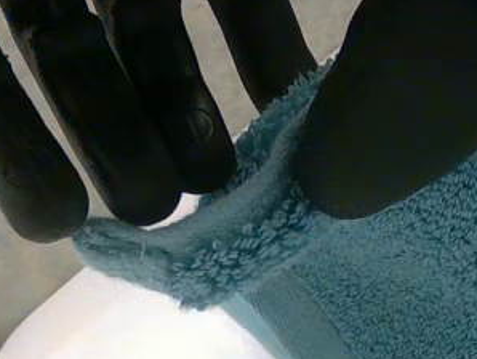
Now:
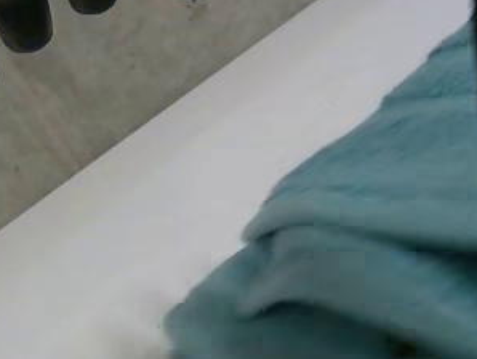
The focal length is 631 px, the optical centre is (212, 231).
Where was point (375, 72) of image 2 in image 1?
out of view
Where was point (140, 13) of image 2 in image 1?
out of view
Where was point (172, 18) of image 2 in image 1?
out of view
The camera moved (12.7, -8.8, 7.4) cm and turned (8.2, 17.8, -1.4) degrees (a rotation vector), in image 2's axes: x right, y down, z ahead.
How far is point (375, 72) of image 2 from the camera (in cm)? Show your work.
Match in image 1: out of view, so can't triangulate
Depth by eye ~ 44.6 cm
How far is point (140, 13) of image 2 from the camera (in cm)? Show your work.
Match in image 1: out of view, so can't triangulate
Depth by eye ~ 64.8 cm
